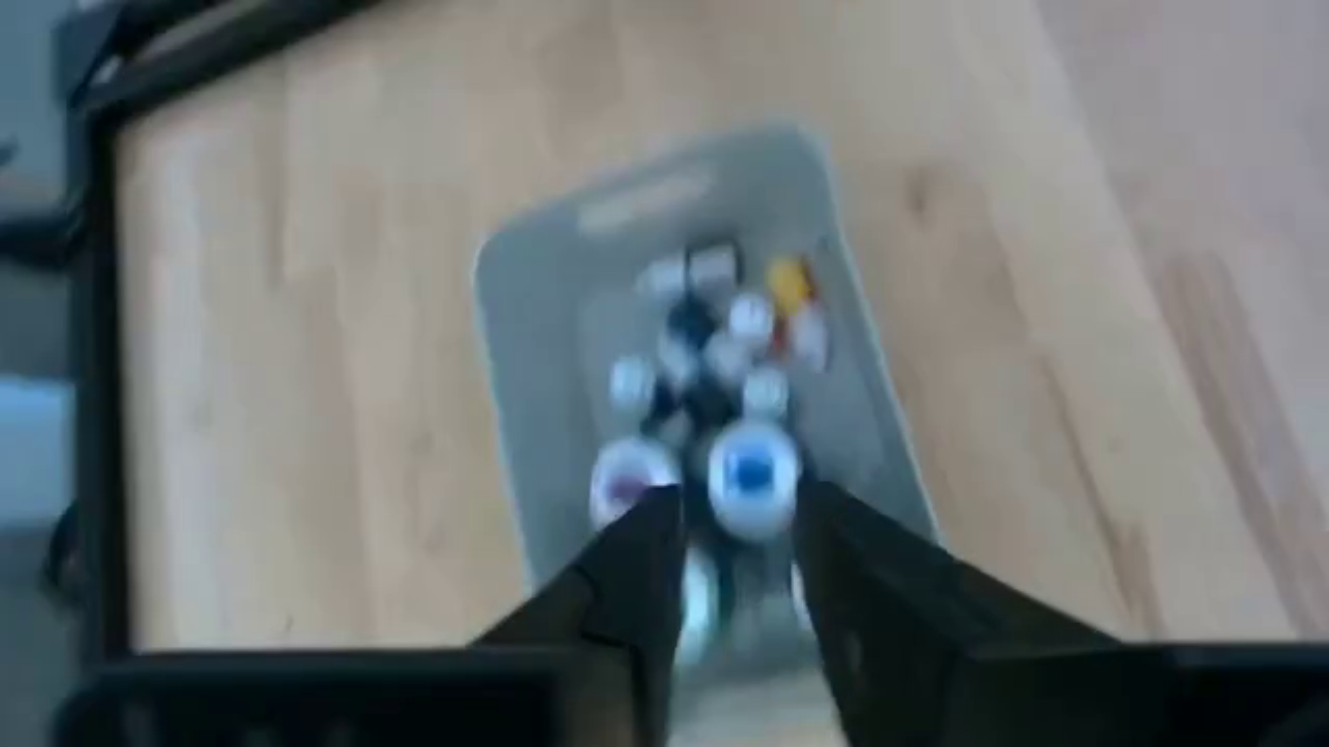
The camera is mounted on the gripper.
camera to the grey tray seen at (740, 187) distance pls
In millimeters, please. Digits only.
257
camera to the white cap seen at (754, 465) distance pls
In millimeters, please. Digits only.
193
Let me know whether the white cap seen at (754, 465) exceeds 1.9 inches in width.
nope
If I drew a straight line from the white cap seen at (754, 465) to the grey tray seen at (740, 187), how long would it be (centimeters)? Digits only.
11.7
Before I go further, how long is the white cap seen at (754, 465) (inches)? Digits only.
1.4
